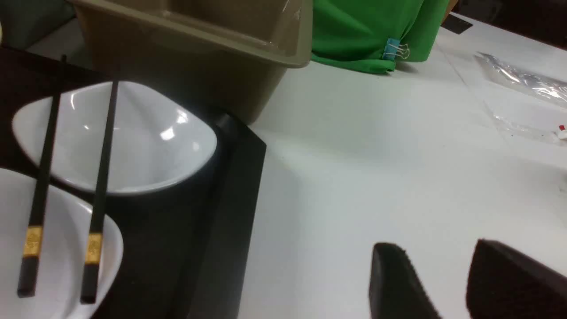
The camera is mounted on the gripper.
Input: Please identify which of the point at (98,166) and the white tabletop at (376,168) is nearest the camera. Format: JSON
Output: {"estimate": "point at (98,166)"}
Input: How far is the point at (401,36) from where the picture was taken (centimetres)? Format: JSON
Output: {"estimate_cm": 63.7}
Input: Determine whether the point at (239,19) is located at a distance greater than 100 centimeters from the camera. Format: JSON
Output: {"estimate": false}
Input: How far off is the point at (17,136) from whoever took this picture (centimetres)? Format: JSON
Output: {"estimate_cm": 27.2}
Input: Camera-to-point at (276,161) range (centimetres)? Format: JSON
Output: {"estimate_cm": 39.3}
Input: Report the depth value at the point at (207,165). Use centimetres. Format: JSON
Output: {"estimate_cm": 34.6}
Input: How far away from the viewer does the point at (123,93) sit (centimetres)? Format: JSON
Output: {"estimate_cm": 34.5}
